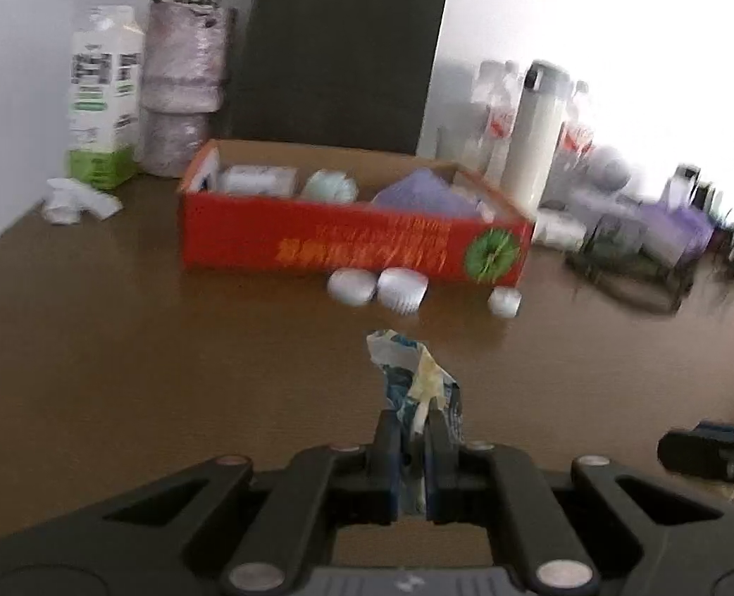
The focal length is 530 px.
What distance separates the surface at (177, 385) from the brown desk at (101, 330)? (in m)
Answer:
0.088 meters.
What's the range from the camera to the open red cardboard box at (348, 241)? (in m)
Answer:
0.459 meters.
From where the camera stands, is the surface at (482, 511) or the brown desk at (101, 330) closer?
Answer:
The surface at (482, 511).
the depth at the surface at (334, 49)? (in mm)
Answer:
626 millimeters.
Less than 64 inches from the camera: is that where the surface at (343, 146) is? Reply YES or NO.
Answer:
YES.
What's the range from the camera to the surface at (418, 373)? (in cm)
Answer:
13.1 centimeters.
